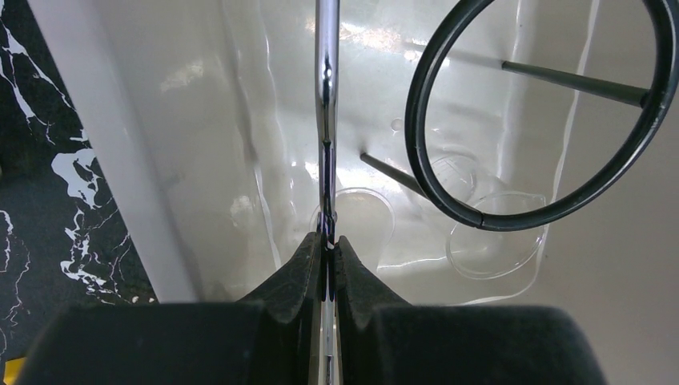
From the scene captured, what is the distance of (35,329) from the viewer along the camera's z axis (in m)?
0.27

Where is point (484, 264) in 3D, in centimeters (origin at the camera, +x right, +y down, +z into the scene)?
(12.3, 5.5, 28.0)

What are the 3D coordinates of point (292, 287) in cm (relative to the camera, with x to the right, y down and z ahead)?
(-1.0, 2.2, 8.5)

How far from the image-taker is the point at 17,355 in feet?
0.91

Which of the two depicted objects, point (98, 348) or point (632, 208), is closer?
point (98, 348)

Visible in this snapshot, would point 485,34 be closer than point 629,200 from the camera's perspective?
No

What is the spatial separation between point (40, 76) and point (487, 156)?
10.99 inches

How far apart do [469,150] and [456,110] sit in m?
0.03

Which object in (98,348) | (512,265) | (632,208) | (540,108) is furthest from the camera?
(512,265)

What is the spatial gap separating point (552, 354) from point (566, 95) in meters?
0.21

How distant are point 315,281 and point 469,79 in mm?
184

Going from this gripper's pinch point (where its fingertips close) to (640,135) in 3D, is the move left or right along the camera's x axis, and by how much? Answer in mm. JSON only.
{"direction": "right", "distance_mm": 97}

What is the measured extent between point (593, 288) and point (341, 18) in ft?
0.69

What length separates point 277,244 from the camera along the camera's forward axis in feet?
0.84

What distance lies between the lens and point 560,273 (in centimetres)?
22.3

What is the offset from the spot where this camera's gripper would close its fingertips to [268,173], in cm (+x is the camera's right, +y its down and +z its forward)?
(-4.0, -3.2, 7.9)

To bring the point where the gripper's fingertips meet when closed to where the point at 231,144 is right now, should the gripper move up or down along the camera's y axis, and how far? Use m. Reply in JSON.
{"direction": "up", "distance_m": 0.049}

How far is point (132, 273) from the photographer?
25.3 cm

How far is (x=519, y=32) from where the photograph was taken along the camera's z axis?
20.7 cm

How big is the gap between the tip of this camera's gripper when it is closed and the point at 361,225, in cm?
11.1

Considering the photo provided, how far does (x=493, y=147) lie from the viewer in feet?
0.79

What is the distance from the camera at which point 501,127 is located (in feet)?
0.77

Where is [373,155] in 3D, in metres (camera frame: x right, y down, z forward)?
(0.027, -0.027, 0.234)

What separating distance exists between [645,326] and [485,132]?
0.447ft

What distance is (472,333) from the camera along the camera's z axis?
3.2 centimetres

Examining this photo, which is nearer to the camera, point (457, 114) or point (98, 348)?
point (98, 348)

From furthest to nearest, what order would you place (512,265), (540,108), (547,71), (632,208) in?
1. (512,265)
2. (540,108)
3. (547,71)
4. (632,208)
